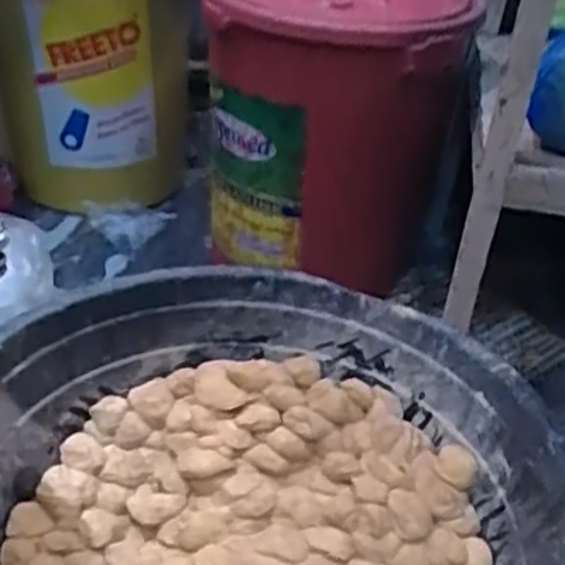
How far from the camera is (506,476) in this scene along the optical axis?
91.4cm

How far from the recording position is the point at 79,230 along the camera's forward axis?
162.4 cm

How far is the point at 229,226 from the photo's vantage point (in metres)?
1.385

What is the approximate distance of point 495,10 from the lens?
52.79 inches

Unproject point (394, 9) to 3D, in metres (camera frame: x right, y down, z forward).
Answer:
(0.169, -0.410, 1.249)

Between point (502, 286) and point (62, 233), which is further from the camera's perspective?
point (62, 233)

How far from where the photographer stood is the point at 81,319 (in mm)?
1028

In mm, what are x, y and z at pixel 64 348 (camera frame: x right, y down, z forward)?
(-278, 84, 1016)

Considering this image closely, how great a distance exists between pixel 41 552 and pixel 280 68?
2.446 ft

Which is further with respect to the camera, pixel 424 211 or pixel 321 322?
pixel 424 211

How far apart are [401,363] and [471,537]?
0.233 metres

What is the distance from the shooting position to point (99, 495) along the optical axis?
986 millimetres

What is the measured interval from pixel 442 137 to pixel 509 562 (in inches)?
33.48

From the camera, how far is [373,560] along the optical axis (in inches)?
35.51

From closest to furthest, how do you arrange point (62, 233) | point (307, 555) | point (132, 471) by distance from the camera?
point (307, 555), point (132, 471), point (62, 233)

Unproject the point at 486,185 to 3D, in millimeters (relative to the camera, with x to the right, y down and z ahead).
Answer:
(259, -122, 1039)

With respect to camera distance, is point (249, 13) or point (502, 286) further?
point (502, 286)

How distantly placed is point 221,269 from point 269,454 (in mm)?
261

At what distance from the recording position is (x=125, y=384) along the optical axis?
3.507 ft

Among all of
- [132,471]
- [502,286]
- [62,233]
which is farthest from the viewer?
[62,233]

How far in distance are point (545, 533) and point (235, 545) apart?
13.78 inches

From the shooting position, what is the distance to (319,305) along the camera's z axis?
107.9 centimetres

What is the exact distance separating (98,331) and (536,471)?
1.856ft
